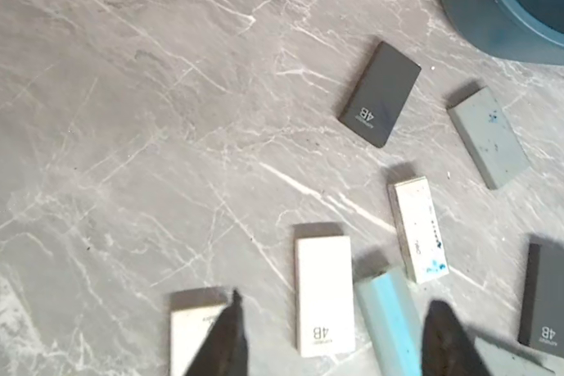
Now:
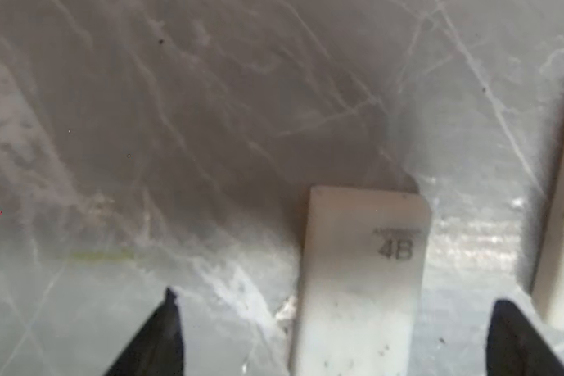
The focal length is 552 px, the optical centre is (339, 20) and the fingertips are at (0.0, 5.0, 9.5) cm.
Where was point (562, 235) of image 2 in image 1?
[299, 304]
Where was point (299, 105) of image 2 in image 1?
[160, 267]
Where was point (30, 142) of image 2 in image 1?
[17, 319]
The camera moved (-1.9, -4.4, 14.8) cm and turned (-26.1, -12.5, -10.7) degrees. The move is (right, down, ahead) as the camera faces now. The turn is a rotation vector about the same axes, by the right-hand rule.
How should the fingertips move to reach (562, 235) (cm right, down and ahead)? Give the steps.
Same point in image 1: (299, 304)
Lens distortion: small, but non-square pixels can throw off triangulation
Estimated depth ~ 11.6 cm
Right of the camera ~ 4.7 cm
Down from the camera ~ 4.2 cm
Offset = (right, down, depth) - fingertips = (4.7, 4.2, 11.6) - (0.0, 5.0, 9.5) = (4.7, -0.8, 2.1) cm
Between the fingers? no
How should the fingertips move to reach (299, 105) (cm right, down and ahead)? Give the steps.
Same point in image 1: (160, 267)
Lens distortion: small, but non-square pixels can throw off triangulation
Estimated depth ~ 11.5 cm
Right of the camera = (x - centre x) * depth / focal length = (299 - 339) * 11.5 / 552 = -0.8 cm
Down from the camera = (y - centre y) * depth / focal length = (105 - 20) * 11.5 / 552 = 1.8 cm
Offset = (right, down, depth) - fingertips = (-0.8, 1.8, 11.5) - (0.0, 5.0, 9.5) = (-0.8, -3.2, 2.0) cm
Between the fingers? no
